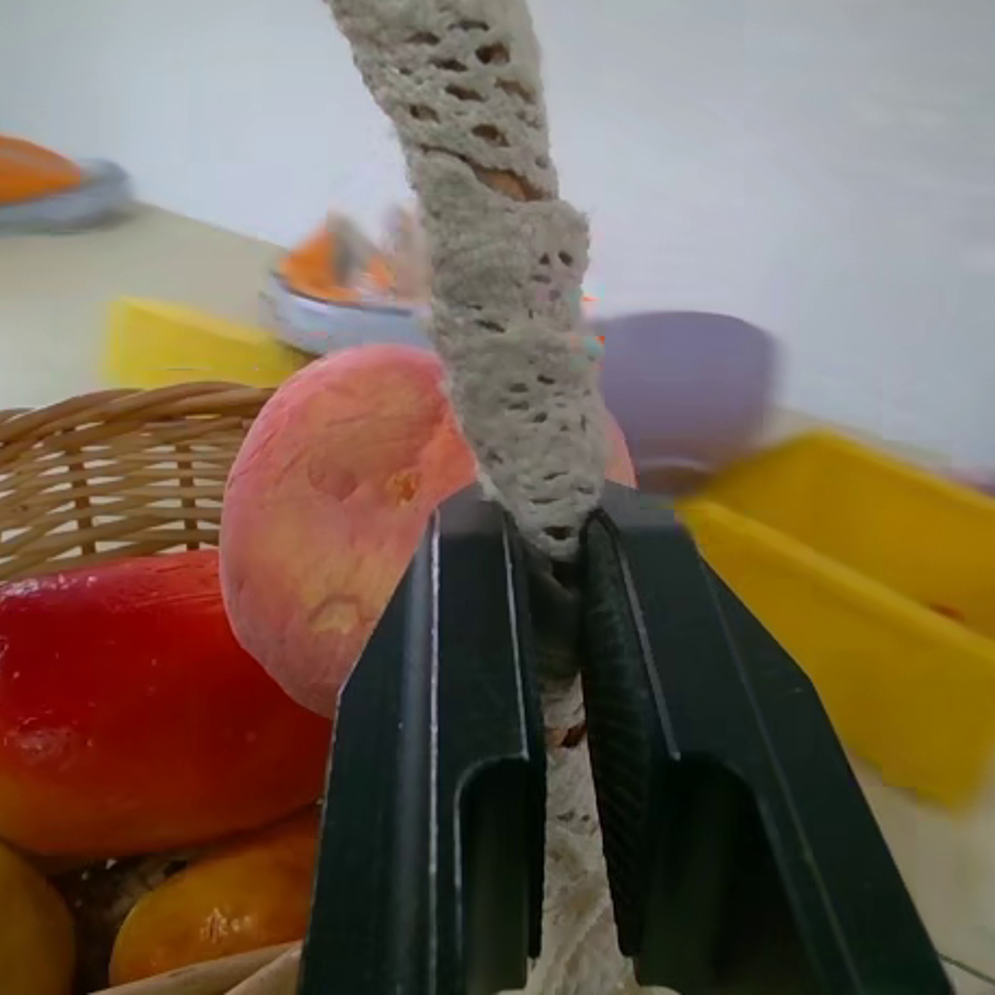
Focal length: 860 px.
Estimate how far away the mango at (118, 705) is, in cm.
19.4
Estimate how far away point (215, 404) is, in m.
0.281
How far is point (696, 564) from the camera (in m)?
0.075
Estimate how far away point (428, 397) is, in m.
0.135
